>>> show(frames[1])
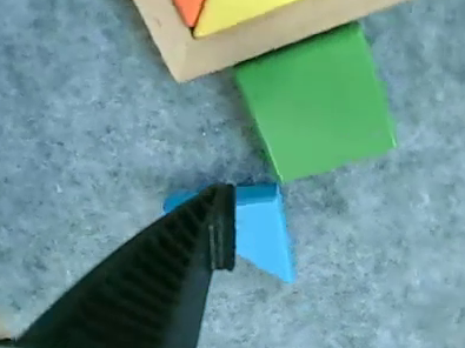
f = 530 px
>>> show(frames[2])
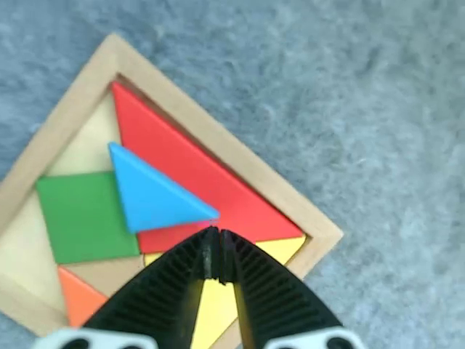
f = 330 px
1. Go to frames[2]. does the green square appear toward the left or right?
left
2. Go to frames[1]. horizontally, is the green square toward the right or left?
right
